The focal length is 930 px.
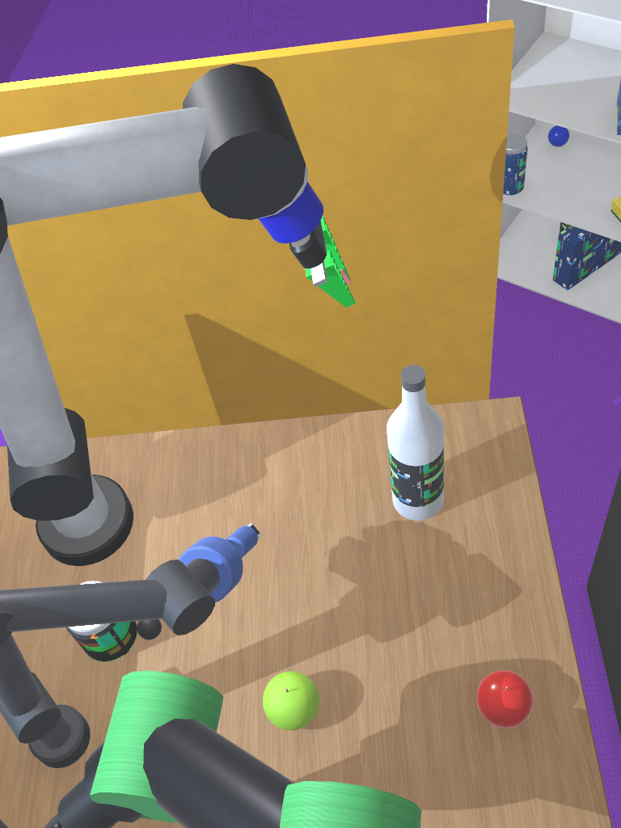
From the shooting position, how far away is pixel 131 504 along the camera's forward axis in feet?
4.706

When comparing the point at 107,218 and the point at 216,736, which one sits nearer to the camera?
the point at 216,736

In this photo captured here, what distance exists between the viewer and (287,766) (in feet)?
3.891

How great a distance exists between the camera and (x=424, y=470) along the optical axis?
125.7cm

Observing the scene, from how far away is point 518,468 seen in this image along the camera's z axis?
1400 millimetres

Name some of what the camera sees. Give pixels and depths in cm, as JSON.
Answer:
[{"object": "ball", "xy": [149, 628], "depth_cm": 128.3}]

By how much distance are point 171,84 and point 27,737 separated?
898mm

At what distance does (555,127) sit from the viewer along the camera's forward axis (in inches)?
97.76

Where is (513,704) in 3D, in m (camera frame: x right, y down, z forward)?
(0.247, 0.355, 1.139)

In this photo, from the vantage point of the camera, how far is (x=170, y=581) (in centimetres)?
102.0

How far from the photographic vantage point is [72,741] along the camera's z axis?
120.1 centimetres

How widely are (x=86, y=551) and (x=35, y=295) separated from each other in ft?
1.793

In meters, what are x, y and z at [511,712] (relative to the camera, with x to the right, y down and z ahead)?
(0.245, 0.365, 1.139)

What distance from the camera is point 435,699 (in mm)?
1213

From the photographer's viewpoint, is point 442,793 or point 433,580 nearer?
point 442,793

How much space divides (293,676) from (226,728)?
123mm

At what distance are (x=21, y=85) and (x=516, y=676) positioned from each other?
1.060 metres

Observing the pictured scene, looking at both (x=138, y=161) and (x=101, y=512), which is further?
(x=101, y=512)
